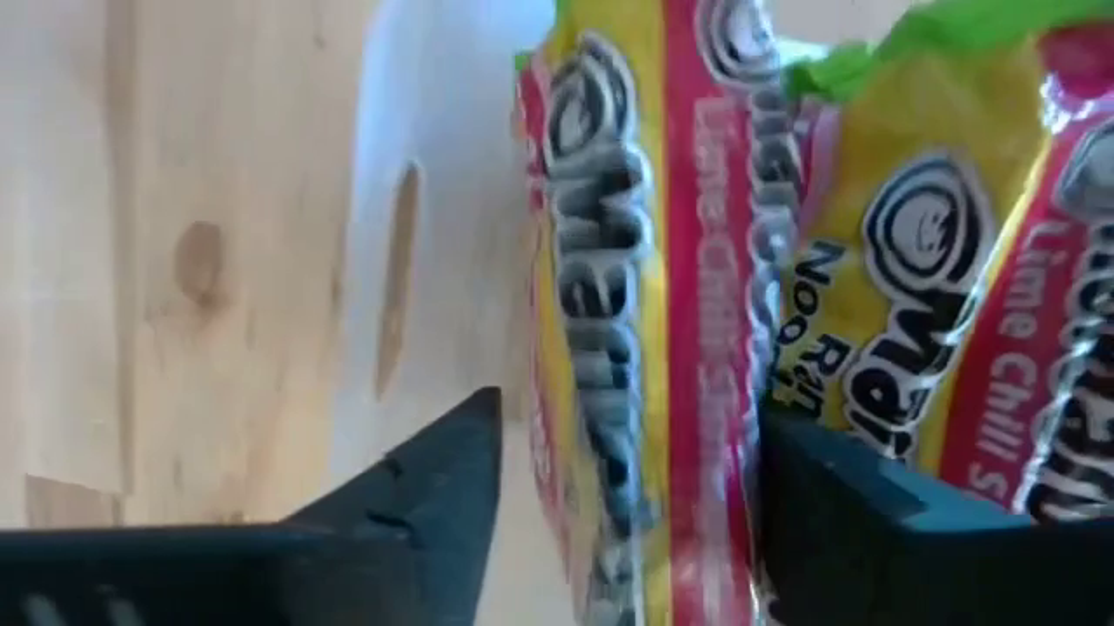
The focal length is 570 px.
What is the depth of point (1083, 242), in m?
0.074
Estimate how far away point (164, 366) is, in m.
0.206
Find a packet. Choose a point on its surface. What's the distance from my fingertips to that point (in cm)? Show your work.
Where the fingertips would meet: at (623, 410), depth: about 10.9 cm
Packet: at (655, 122), depth: about 7.3 cm
Ahead = object depth - fingertip depth = 7.3 - 10.9 = -3.6 cm
Right of the fingertips: about 0.1 cm
Down from the fingertips: about -4.3 cm
Distance = sqrt(ahead^2 + right^2 + down^2) = sqrt((-3.6)^2 + 0.1^2 + (-4.3)^2) = 5.6 cm
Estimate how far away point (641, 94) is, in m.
0.072
